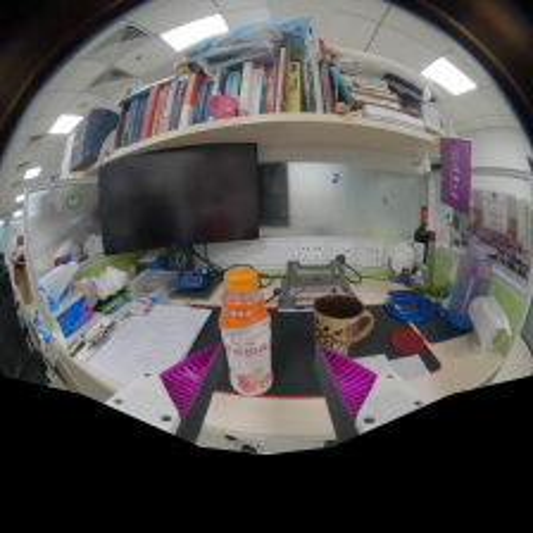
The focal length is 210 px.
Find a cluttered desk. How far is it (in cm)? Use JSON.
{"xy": [281, 348], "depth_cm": 39.6}
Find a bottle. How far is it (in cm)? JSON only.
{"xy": [246, 331], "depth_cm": 23.8}
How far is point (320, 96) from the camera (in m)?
0.428
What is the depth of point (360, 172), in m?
0.631
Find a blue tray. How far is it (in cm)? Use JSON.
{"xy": [419, 308], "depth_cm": 44.6}
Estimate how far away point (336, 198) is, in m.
0.683
